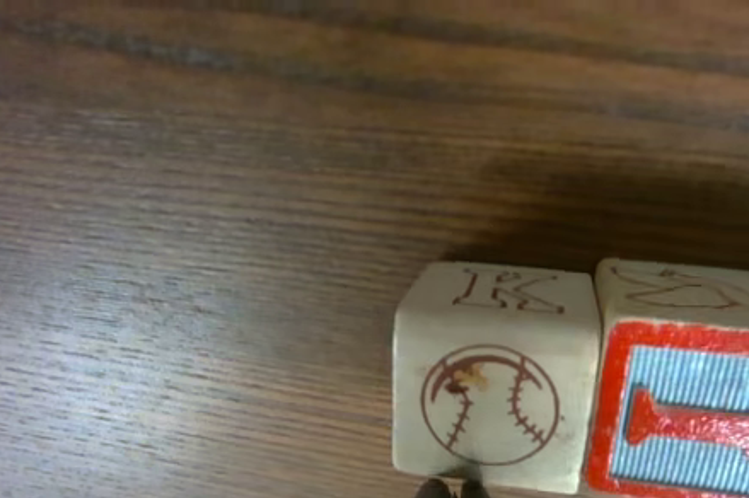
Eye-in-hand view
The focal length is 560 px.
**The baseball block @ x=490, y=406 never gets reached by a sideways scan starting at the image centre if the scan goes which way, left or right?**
left

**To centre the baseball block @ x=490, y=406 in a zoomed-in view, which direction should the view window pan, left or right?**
right

